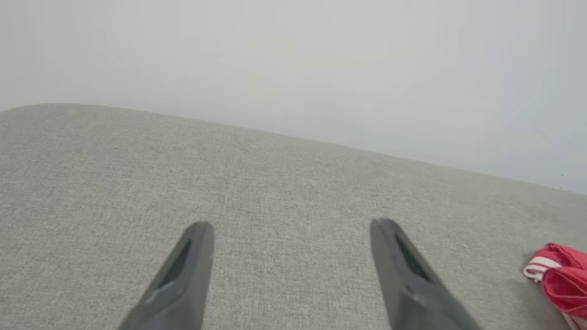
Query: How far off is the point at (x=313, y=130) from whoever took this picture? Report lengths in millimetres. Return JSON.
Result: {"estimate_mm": 583}
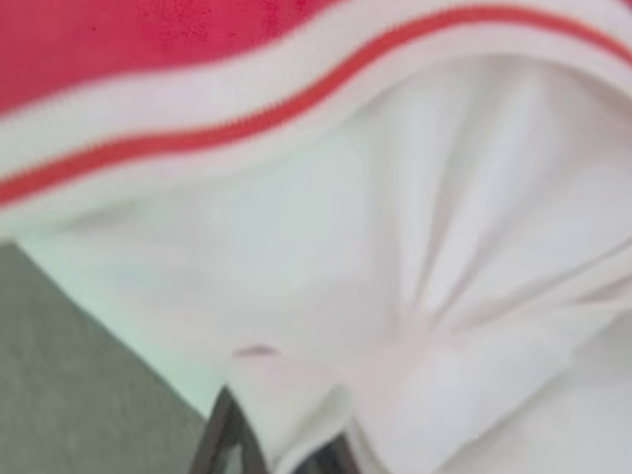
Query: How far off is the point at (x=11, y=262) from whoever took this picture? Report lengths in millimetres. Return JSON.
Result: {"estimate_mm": 127}
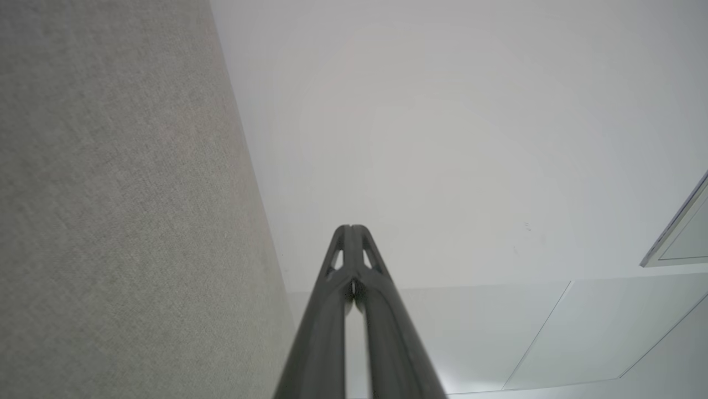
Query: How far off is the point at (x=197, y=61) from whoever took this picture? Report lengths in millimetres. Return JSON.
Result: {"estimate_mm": 230}
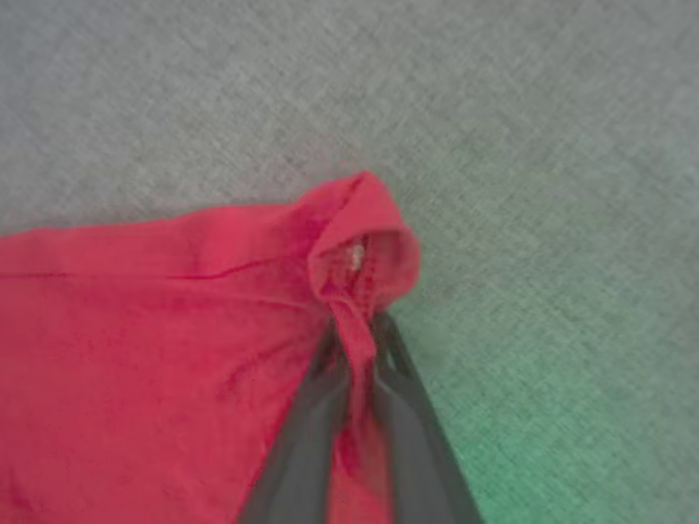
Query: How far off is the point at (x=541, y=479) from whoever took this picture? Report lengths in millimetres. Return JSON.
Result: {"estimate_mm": 102}
